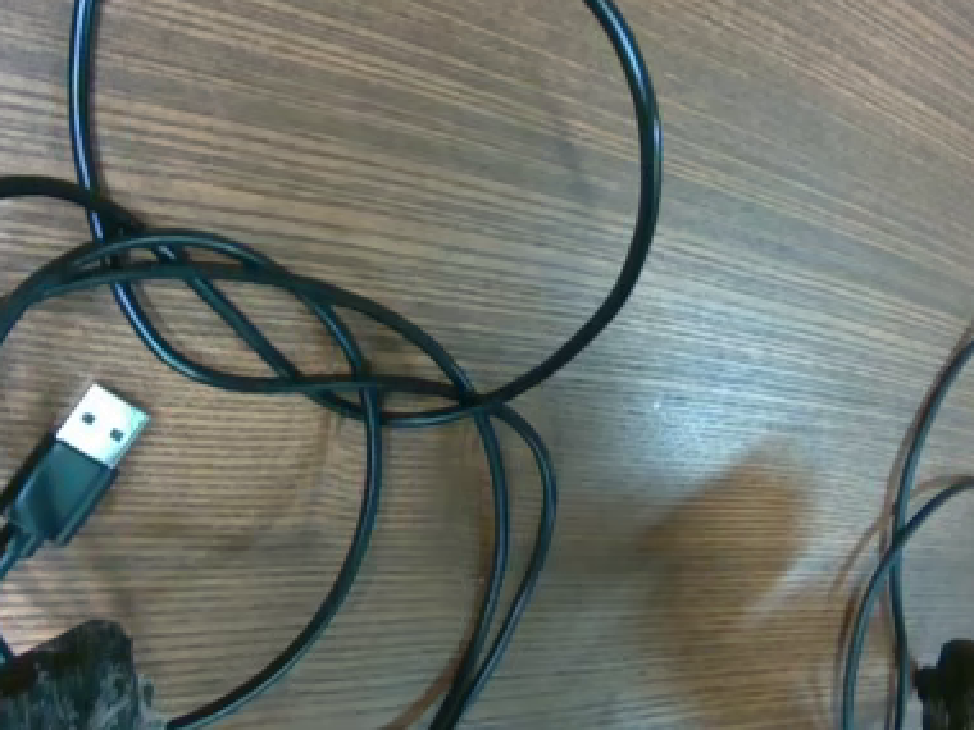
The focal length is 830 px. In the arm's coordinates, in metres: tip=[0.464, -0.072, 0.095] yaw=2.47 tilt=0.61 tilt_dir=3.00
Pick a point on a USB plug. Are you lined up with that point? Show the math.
USB plug: at (65, 477)
Where the gripper would land if it went straight down: (287, 460)
Gap right in the picture ≈ -0.044 m
Gap up in the picture ≈ 0.004 m
Picture right, in the arm's axes = (cos(yaw), sin(yaw)) = (cos(2.47), sin(2.47)) = (-0.783, 0.622)
Picture up, in the arm's axes = (-sin(yaw), cos(yaw)) = (-0.622, -0.783)
Move = gap right × picture right + gap up × picture up = -0.044 × (-0.783, 0.622) + 0.004 × (-0.622, -0.783) = (0.032, -0.030) m
Target = tip + move = (0.464, -0.072) + (0.032, -0.030) = (0.496, -0.102) m
Length of the move = √(0.032² + (-0.030)²) = 0.044 m
Lined up (within 0.02 m)? 0.044 ≥ 0.02, so no
